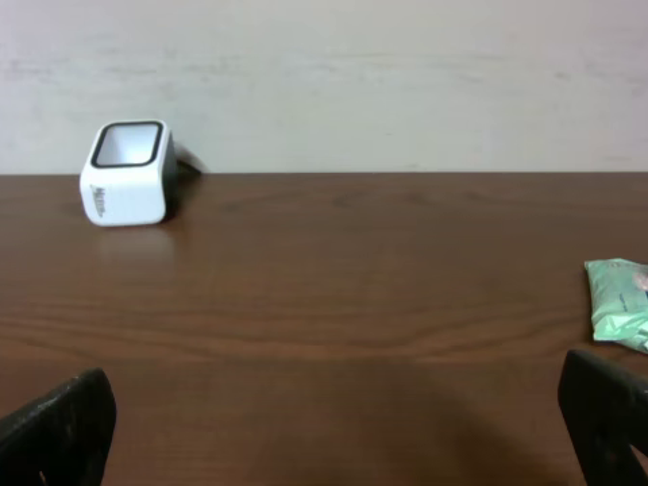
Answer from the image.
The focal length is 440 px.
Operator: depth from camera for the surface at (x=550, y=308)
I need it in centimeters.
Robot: Approximately 36.7 centimeters.
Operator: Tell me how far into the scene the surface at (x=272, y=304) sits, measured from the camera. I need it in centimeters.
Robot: I'd estimate 37.7 centimeters.
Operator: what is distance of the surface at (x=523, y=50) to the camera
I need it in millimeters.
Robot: It's roughly 507 millimeters from the lens.
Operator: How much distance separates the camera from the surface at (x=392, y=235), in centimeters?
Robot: Maybe 47.1 centimeters.
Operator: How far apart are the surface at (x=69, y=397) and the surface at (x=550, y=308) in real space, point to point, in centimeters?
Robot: It comes to 37.4 centimeters.
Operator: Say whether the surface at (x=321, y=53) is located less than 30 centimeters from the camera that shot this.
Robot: no
